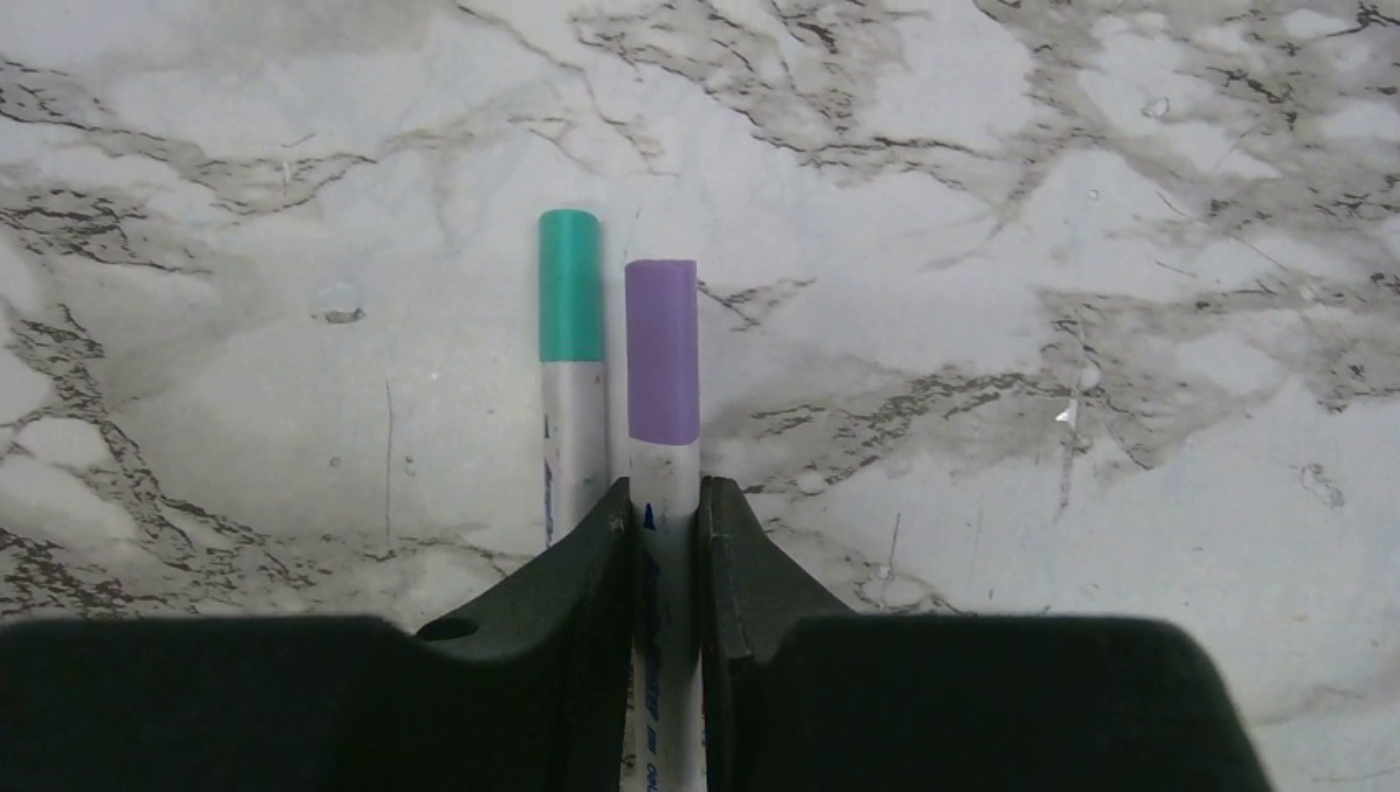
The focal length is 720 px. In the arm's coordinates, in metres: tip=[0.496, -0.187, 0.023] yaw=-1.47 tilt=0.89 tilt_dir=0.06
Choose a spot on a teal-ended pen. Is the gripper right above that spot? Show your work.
Teal-ended pen: pixel (570, 231)
Spot straight below the gripper: (671, 493)
Gap right in the picture ≈ -0.021 m
Gap up in the picture ≈ 0.053 m
Picture right, in the arm's axes = (cos(yaw), sin(yaw)) = (cos(-1.47), sin(-1.47)) = (0.101, -0.995)
Picture up, in the arm's axes = (-sin(yaw), cos(yaw)) = (0.995, 0.101)
Move = gap right * picture right + gap up * picture up = -0.021 * (0.101, -0.995) + 0.053 * (0.995, 0.101) = (0.051, 0.026) m
Goal = tip + move = (0.496, -0.187) + (0.051, 0.026) = (0.547, -0.161) m
Distance to move = sqrt(0.051^2 + 0.026^2) = 0.057 m
Lined up (within 0.02 m)? 0.057 >= 0.02, so no
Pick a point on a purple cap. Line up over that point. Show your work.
Purple cap: pixel (662, 325)
Spot straight below the gripper: (671, 493)
Gap right in the picture ≈ -0.002 m
Gap up in the picture ≈ 0.031 m
Picture right, in the arm's axes = (cos(yaw), sin(yaw)) = (cos(-1.47), sin(-1.47)) = (0.101, -0.995)
Picture up, in the arm's axes = (-sin(yaw), cos(yaw)) = (0.995, 0.101)
Move = gap right * picture right + gap up * picture up = -0.002 * (0.101, -0.995) + 0.031 * (0.995, 0.101) = (0.031, 0.005) m
Goal = tip + move = (0.496, -0.187) + (0.031, 0.005) = (0.527, -0.182) m
Distance to move = sqrt(0.031^2 + 0.005^2) = 0.031 m
Lined up before moving (within 0.02 m)? 0.031 >= 0.02, so no
